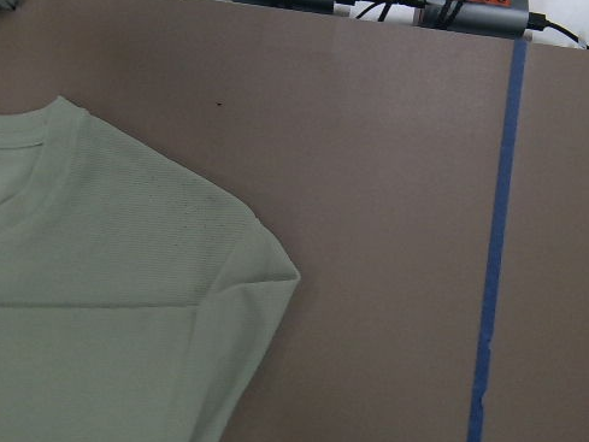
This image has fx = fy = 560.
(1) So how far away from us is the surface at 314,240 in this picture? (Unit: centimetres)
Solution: Approximately 40.0 cm.
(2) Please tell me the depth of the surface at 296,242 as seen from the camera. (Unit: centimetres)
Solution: It's about 40.0 cm away.
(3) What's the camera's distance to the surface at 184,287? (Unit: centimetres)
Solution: 39.8 cm from the camera.
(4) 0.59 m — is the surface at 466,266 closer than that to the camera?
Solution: Yes.
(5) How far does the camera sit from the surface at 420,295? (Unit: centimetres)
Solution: That's 39.3 cm.
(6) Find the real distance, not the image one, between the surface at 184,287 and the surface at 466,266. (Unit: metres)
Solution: The distance is about 0.202 m.
